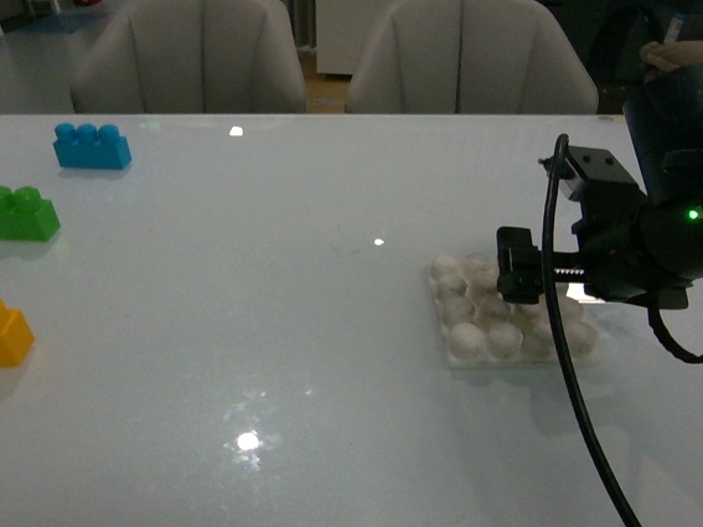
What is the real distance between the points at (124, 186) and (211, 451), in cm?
43.4
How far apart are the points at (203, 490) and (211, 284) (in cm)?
21.2
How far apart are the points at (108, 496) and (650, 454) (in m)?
0.383
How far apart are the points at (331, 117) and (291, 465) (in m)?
0.761
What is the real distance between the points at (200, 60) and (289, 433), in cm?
88.2
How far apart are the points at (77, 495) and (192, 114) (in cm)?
90.9
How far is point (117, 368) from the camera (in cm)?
42.4
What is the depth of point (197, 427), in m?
0.365
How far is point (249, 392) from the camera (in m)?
0.385
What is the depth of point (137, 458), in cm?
34.9
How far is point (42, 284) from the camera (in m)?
0.508
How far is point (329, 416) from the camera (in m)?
0.371
